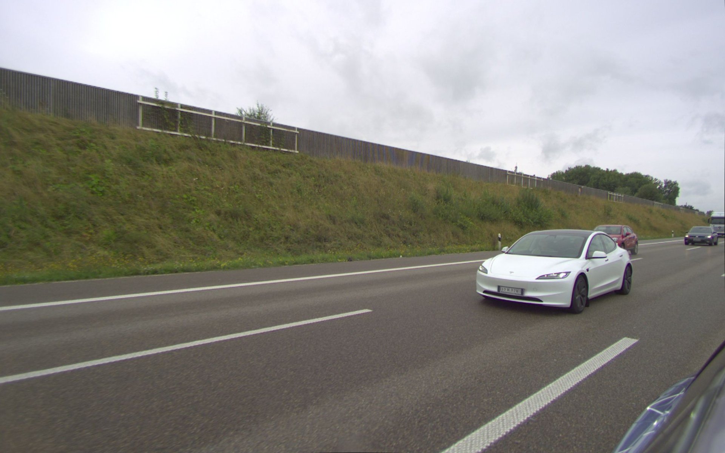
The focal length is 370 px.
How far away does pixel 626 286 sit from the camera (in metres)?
8.26

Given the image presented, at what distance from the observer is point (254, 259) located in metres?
13.9

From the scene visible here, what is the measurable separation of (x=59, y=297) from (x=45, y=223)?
7.79 meters

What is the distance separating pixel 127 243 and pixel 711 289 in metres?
17.5

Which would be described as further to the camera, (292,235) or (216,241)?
(292,235)

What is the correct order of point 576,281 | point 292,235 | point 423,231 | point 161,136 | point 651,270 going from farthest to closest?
point 423,231 > point 161,136 > point 292,235 > point 651,270 > point 576,281

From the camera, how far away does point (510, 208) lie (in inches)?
1393

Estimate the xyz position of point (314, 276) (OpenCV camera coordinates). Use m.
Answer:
(-1.18, 1.46, 10.35)

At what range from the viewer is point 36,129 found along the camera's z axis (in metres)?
16.9

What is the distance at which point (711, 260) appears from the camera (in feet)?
52.7

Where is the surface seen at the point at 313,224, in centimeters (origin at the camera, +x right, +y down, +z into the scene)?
(-239, 12, 2024)

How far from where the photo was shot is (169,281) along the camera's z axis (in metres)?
9.23

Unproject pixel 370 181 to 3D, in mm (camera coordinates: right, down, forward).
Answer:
(958, -2984, 28399)

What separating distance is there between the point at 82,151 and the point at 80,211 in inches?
184

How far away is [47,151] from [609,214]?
67.3 m

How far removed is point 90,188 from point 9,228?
140 inches

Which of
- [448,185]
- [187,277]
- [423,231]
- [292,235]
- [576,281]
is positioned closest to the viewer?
[576,281]

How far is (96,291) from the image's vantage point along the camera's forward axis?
7843mm

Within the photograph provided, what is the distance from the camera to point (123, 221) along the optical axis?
583 inches

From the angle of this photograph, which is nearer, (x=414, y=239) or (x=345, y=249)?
(x=345, y=249)

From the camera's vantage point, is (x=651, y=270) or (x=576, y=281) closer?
(x=576, y=281)

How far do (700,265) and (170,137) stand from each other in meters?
25.2

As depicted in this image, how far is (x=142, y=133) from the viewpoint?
65.3 ft
